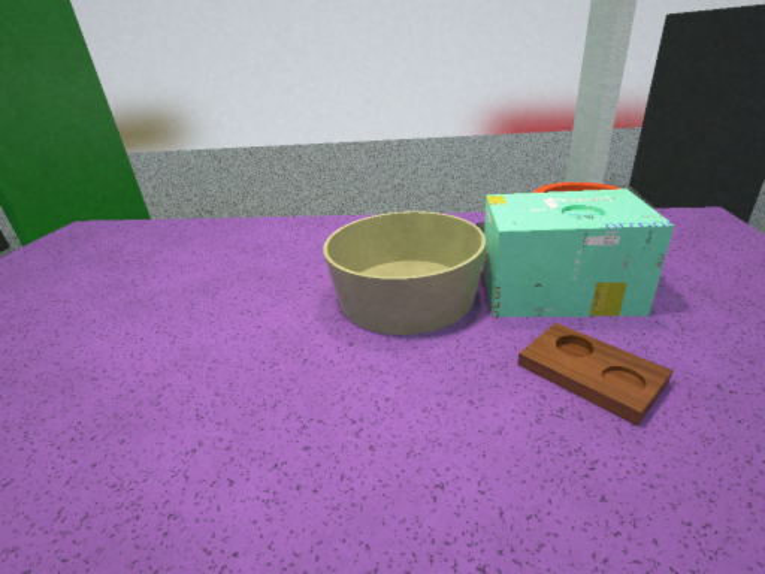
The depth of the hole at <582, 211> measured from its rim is 0.4 cm.
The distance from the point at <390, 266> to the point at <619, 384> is 22.5 cm.
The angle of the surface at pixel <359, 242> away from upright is 7°.
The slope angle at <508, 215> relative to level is 0°.
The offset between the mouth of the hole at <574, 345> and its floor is 0.7 cm.
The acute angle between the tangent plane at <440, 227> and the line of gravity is 6°.
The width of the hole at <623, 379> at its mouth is 2.4 cm.
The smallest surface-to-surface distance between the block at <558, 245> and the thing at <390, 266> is 0.5 cm.
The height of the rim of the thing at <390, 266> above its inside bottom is 4.9 cm.
